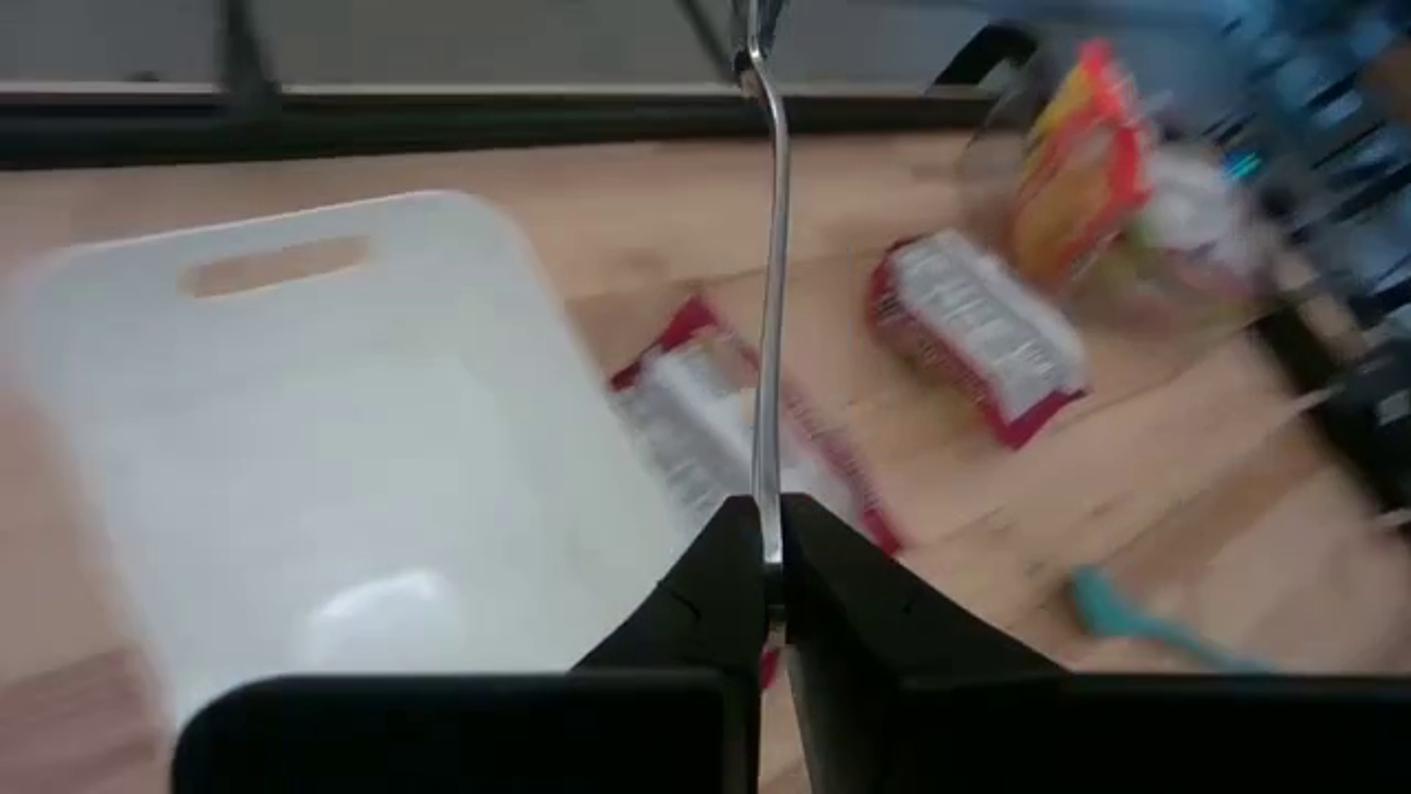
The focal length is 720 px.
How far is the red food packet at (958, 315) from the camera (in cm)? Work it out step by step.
Real size ≈ 12.8 cm
Edge pixels: (886, 255), (1065, 405)
Apparent size = sqrt((1065 - 886)^2 + (405 - 255)^2) = 234 px
Distance = focal length * real size / apparent size = 720 * 12.8 / 234 = 39.4 cm
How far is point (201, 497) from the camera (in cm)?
24.6
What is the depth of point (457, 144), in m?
0.361
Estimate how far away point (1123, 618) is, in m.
0.392
